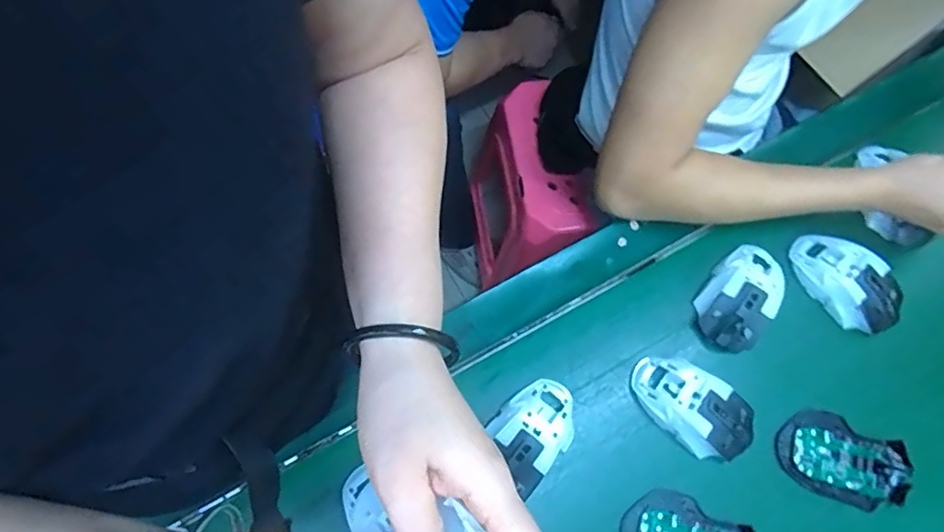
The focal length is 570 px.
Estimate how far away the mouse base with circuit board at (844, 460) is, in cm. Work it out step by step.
Endpoints: (777, 433), (911, 488)
True span ≈ 13.4 cm
Apparent span = √((911 - 777)² + (488 - 433)²) = 145 px
Distance from the camera = focal length · true span / apparent span = 570 · 13.4 / 145 = 52.7 cm
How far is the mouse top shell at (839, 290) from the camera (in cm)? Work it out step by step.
Endpoints: (802, 235), (892, 326)
True span ≈ 13.0 cm
Apparent span = √((892 - 802)² + (326 - 235)²) = 128 px
Distance from the camera = focal length · true span / apparent span = 570 · 13.0 / 128 = 57.9 cm
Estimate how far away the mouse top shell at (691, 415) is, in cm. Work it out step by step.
Endpoints: (640, 360), (745, 449)
True span ≈ 12.8 cm
Apparent span = √((745 - 640)² + (449 - 360)²) = 138 px
Distance from the camera = focal length · true span / apparent span = 570 · 12.8 / 138 = 52.9 cm
